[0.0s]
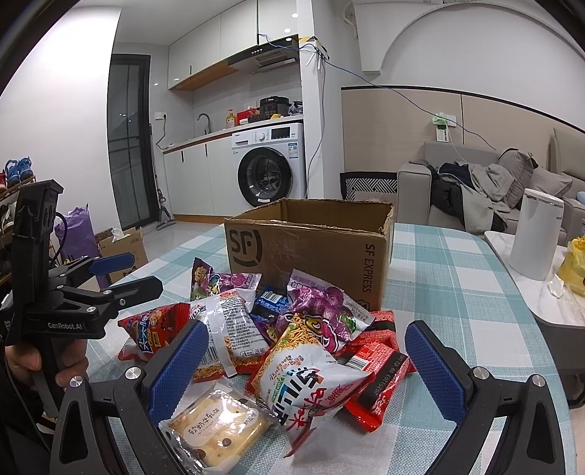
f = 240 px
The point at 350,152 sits 253 centimetres from the camera.
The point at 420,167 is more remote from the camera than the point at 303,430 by 149 centimetres.
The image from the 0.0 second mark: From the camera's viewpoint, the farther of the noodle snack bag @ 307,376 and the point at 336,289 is the point at 336,289.
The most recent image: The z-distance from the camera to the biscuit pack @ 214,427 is 14 centimetres.
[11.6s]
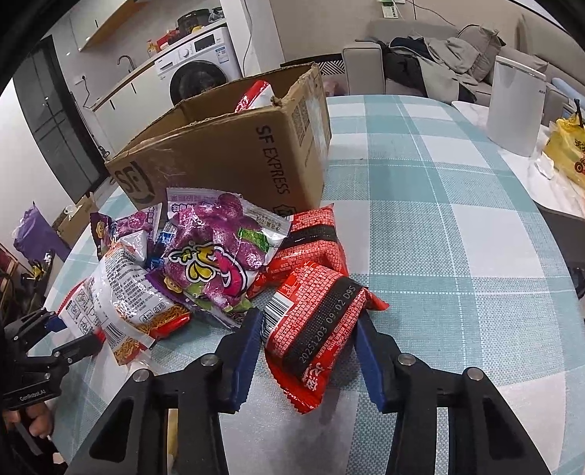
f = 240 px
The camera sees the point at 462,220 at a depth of 18 centimetres.
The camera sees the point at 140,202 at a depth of 25 centimetres.
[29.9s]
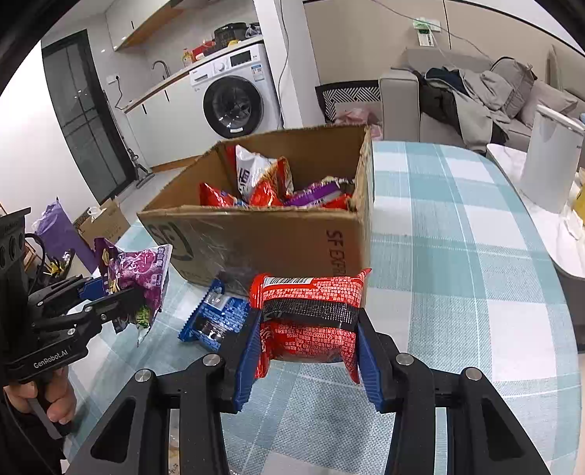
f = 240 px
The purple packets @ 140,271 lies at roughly 19 centimetres from the camera.
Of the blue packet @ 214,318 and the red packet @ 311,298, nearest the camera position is the red packet.
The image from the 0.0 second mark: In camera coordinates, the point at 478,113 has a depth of 171 centimetres.
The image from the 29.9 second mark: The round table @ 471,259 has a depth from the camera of 22 centimetres.
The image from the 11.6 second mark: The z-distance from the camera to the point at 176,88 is 159 centimetres.
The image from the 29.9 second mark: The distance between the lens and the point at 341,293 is 11 centimetres.
